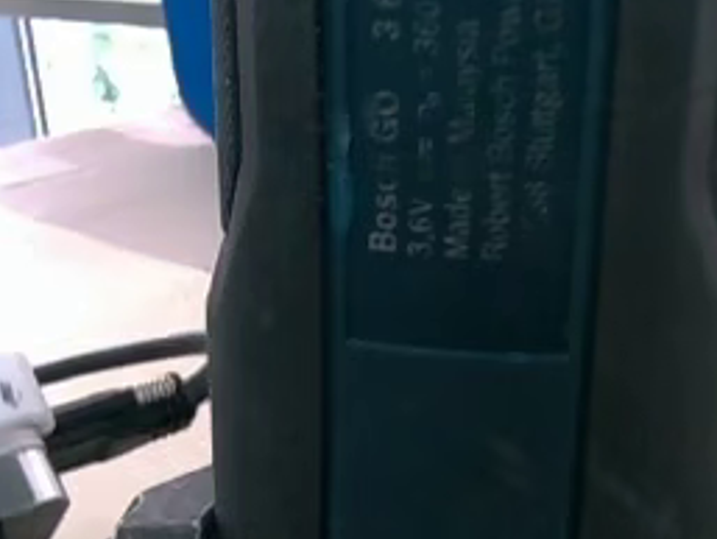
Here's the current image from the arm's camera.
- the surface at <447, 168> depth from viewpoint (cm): 6.2
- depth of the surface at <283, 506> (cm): 7.0
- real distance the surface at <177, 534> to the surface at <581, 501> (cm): 3.0
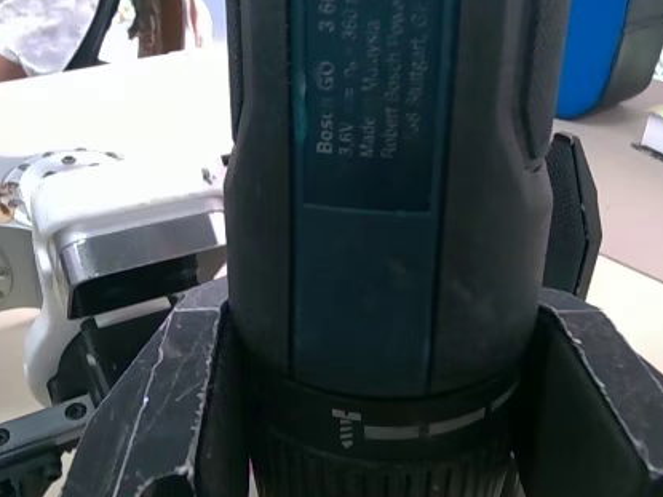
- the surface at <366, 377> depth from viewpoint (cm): 6.8
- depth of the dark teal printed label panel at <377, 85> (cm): 5.9
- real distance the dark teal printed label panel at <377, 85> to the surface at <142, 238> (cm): 10.2
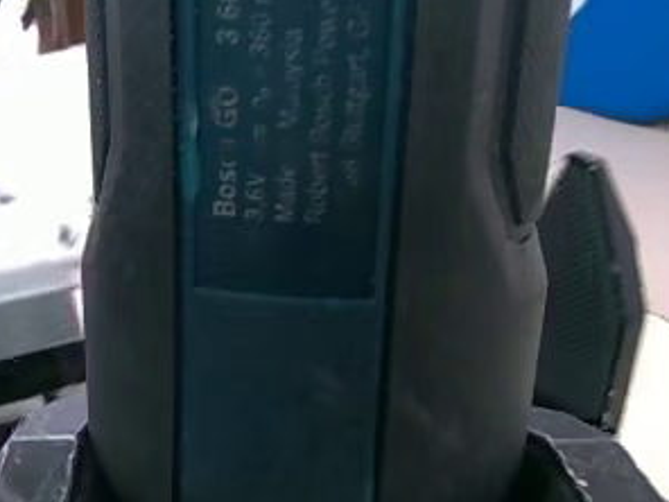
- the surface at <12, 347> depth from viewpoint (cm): 13.9
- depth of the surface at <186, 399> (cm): 6.4
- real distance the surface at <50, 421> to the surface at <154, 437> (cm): 1.7
